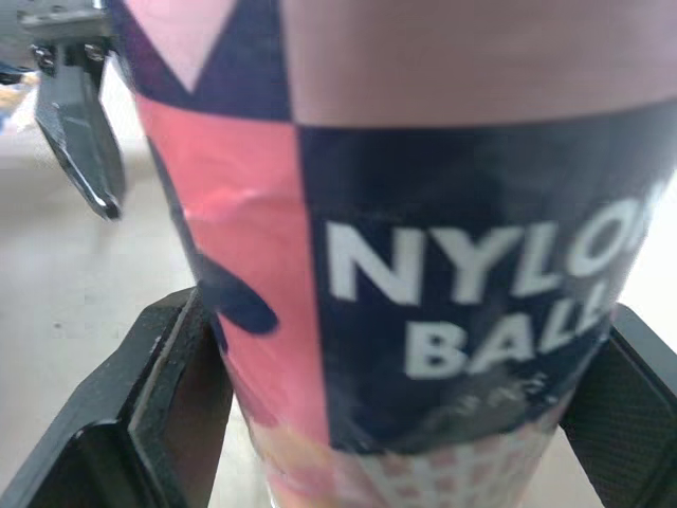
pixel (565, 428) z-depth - 3.0 inches
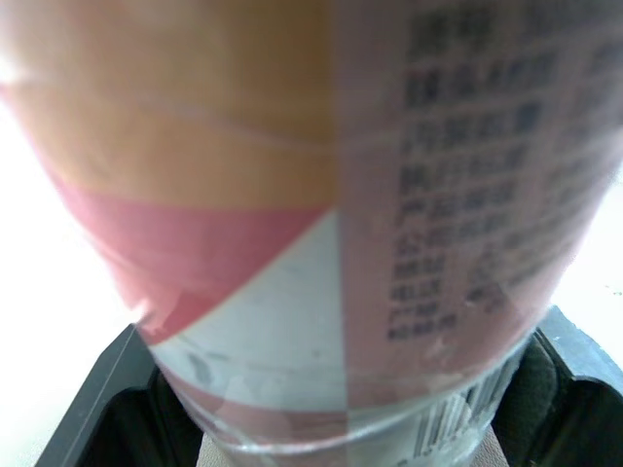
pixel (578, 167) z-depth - 2.2 inches
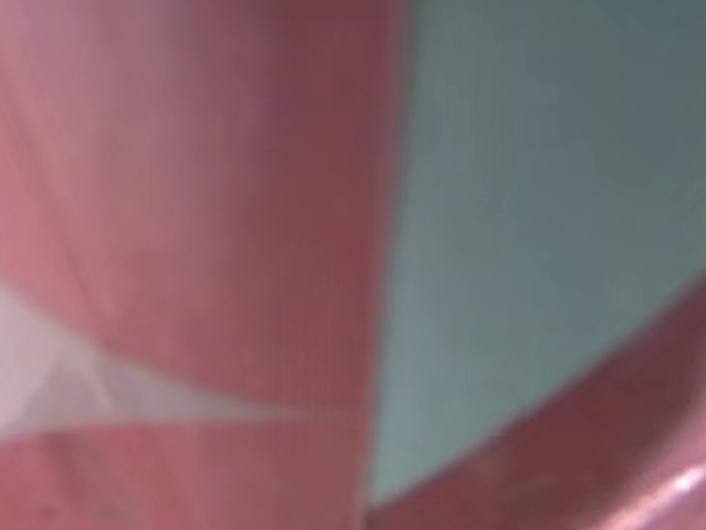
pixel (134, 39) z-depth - 1.8 inches
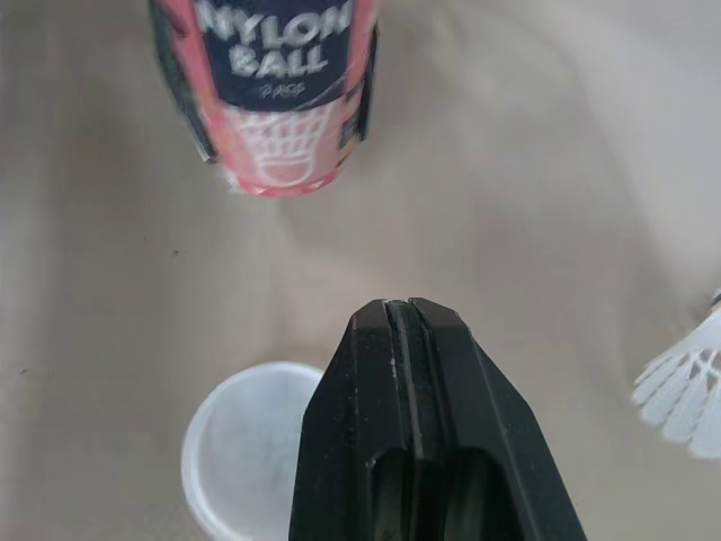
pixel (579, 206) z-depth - 8.6 inches
